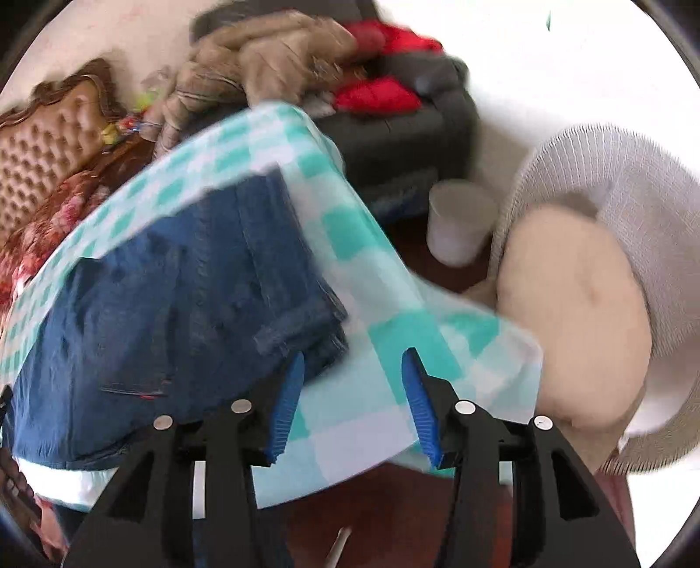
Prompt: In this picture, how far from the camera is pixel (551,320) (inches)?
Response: Roughly 11.0 in from the viewpoint.

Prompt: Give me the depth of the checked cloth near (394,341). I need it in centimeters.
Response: Somewhere near 17.2 cm.

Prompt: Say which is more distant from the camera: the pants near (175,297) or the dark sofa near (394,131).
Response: That's the dark sofa.

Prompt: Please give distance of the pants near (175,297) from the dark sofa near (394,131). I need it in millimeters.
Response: They're about 686 mm apart.

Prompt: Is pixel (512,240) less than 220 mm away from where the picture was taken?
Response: no

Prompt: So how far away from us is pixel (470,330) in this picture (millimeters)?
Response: Roughly 239 mm from the viewpoint.

